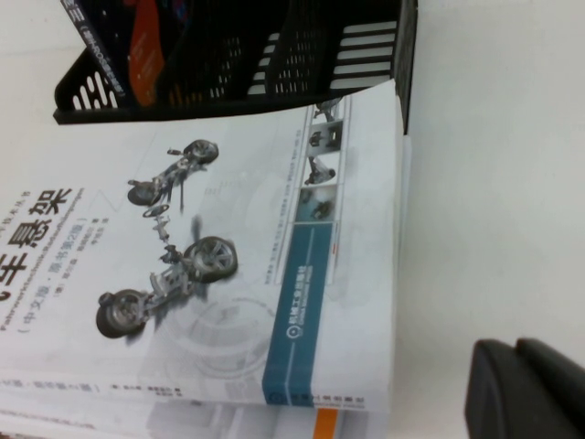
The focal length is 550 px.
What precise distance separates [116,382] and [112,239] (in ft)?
0.291

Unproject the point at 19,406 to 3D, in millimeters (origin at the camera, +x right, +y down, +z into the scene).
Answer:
(-134, 87, 277)

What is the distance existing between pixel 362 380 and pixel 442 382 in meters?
0.115

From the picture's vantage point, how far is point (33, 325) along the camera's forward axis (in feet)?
0.926

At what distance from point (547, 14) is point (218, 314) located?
449 mm

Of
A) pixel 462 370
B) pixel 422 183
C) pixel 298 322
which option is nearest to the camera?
pixel 298 322

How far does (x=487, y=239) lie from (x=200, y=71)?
26.4 cm

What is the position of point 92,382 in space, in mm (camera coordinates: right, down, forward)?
(-91, 70, 258)

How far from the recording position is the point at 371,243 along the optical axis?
27.3 centimetres

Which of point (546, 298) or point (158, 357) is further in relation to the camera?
point (546, 298)

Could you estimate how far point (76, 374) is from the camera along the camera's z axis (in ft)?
0.854

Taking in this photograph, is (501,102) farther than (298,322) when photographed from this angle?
Yes

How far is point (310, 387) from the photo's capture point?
0.231 meters

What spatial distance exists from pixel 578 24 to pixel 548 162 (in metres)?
0.181

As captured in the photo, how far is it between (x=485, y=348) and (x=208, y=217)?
0.719 feet

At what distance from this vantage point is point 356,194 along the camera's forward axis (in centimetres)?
29.6

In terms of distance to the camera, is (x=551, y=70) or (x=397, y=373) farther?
(x=551, y=70)

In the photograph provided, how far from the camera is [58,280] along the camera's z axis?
0.981ft

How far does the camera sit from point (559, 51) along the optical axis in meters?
0.486

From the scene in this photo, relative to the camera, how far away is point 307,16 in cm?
47.6

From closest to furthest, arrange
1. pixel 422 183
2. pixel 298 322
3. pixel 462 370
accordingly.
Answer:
pixel 298 322
pixel 462 370
pixel 422 183

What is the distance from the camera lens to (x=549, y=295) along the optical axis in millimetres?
345

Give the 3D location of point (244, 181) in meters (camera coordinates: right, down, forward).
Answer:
(-0.027, -0.029, 0.324)
